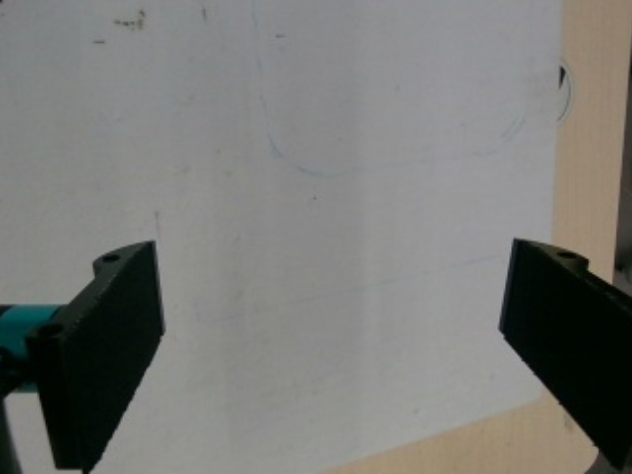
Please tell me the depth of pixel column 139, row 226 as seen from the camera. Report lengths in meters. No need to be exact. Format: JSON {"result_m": 0.21}
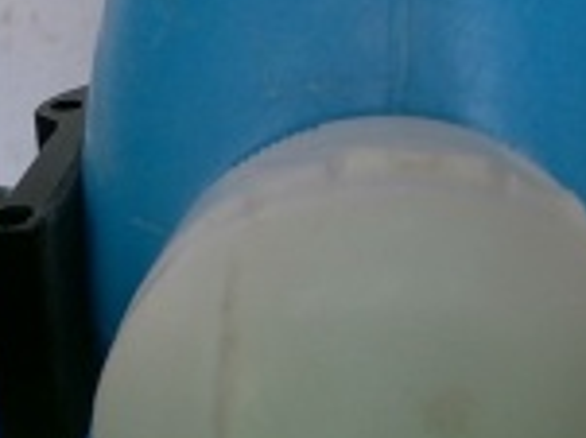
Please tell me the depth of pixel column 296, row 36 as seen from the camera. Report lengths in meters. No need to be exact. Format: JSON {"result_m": 0.08}
